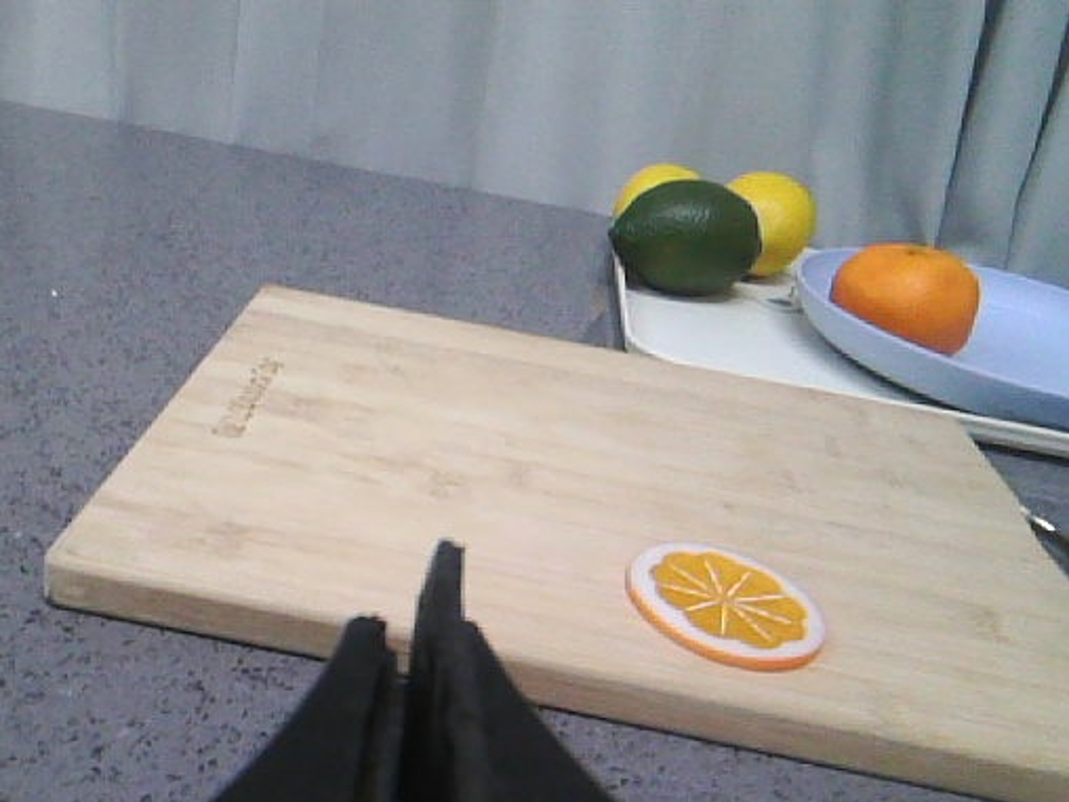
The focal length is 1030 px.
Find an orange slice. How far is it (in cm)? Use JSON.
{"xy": [718, 600], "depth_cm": 30.9}
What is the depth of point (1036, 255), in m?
0.760
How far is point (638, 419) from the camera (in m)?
0.421
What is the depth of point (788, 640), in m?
0.295
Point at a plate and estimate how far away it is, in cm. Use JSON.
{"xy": [1025, 358], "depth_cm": 61.5}
